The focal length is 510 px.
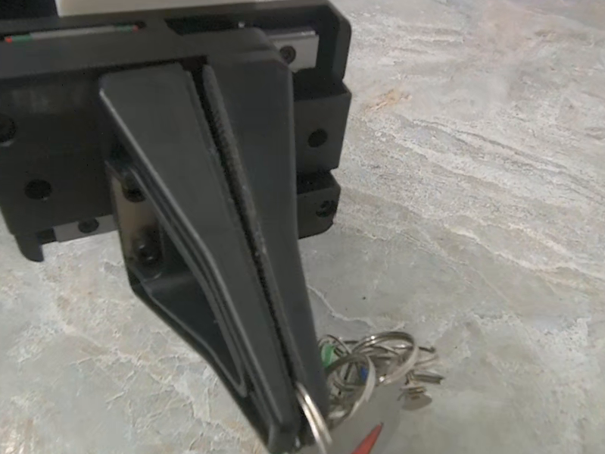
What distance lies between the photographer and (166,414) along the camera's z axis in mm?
258

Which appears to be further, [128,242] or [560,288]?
[560,288]

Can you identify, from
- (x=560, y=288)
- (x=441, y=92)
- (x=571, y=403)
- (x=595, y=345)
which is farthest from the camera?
(x=441, y=92)

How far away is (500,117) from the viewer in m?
0.470

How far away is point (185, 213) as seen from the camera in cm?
10.2

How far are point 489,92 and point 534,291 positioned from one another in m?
0.224

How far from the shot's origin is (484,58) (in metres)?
0.536

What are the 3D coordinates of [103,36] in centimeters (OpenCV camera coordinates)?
(-4.7, -4.1, 12.1)

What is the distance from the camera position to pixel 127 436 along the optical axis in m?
0.250

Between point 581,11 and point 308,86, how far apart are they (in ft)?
2.064

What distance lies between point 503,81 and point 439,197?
19.0 centimetres

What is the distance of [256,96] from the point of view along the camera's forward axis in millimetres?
118

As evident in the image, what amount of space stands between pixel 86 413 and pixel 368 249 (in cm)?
19.2

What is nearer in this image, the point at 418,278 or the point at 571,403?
the point at 571,403

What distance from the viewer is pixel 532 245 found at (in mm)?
367

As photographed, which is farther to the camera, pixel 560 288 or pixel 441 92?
pixel 441 92

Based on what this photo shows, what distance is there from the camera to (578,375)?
11.86 inches

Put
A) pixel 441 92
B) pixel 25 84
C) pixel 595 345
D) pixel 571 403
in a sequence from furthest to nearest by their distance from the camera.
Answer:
pixel 441 92 > pixel 595 345 > pixel 571 403 > pixel 25 84

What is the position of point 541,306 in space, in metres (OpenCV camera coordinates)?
(0.156, 0.050, 0.332)

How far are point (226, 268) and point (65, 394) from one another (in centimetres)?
20.6

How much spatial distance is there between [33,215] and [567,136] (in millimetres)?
454

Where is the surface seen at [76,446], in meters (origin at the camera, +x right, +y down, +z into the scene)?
(-0.109, 0.100, 0.244)

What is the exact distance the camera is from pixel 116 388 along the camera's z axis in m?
0.264
